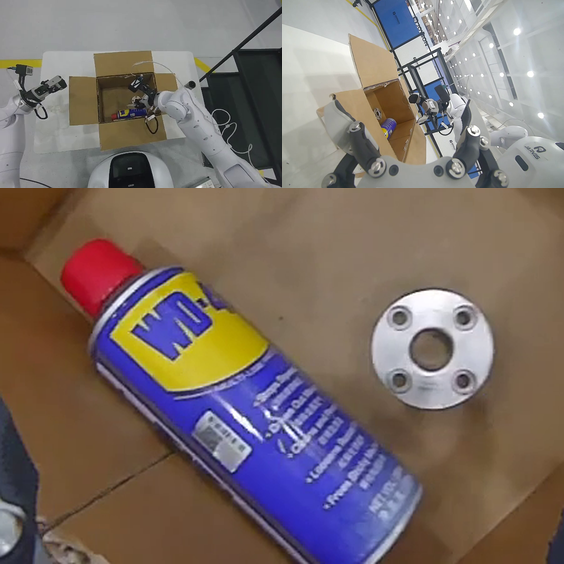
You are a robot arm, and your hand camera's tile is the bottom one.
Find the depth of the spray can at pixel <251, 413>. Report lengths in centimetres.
25.6 cm

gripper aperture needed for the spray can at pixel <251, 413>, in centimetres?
6.0 cm

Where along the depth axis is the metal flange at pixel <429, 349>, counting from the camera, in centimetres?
29.2 cm

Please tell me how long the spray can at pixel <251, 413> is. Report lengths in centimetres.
20.0 cm

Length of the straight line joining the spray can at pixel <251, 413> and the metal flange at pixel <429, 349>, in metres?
0.095 m

